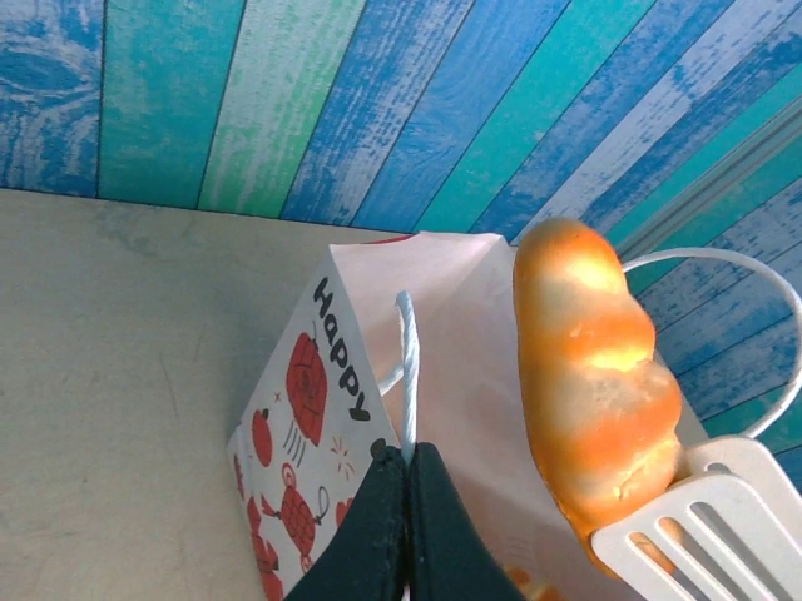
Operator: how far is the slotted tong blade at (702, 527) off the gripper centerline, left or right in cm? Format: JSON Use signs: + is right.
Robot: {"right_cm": 9.3}
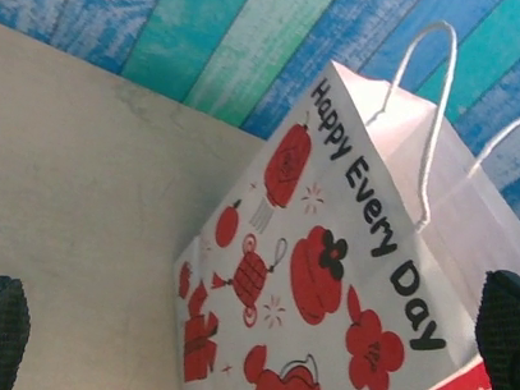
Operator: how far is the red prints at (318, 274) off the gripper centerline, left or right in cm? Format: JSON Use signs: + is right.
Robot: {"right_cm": 4.0}
